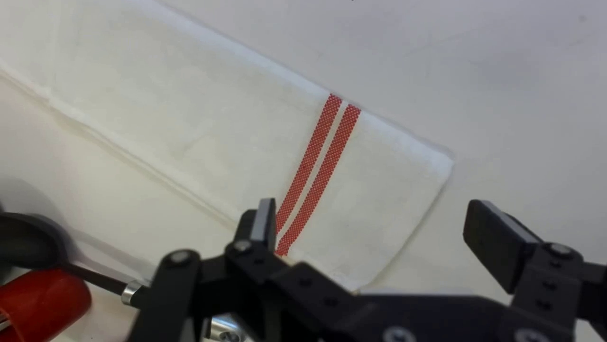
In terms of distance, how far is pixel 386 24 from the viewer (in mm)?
210

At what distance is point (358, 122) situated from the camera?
0.232 metres

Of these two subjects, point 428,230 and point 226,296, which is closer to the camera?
point 226,296

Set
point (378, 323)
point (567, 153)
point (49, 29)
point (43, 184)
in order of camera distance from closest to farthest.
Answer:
point (378, 323) < point (567, 153) < point (49, 29) < point (43, 184)

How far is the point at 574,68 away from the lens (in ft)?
0.607

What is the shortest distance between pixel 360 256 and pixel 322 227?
0.115 ft

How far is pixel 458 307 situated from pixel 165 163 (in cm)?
26.9

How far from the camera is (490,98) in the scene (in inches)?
7.98

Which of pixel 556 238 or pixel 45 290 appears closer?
pixel 556 238

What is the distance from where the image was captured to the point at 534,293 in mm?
88

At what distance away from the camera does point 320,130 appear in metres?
0.244

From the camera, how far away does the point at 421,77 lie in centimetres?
21.2

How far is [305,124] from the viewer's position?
0.809ft

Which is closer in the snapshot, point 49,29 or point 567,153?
point 567,153

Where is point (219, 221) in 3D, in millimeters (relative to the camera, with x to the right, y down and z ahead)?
(-74, 43, 305)

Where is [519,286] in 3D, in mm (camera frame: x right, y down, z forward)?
(56, 30, 91)

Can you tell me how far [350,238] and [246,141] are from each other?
10.8cm

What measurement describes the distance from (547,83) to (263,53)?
0.570ft

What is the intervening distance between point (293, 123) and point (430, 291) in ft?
0.517

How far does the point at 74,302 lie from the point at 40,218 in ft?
0.346

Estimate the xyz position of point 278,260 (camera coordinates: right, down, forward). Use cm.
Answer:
(-0.8, 2.8, 10.9)

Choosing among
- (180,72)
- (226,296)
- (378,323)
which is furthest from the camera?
(180,72)

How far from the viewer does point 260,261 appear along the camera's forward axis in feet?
0.355
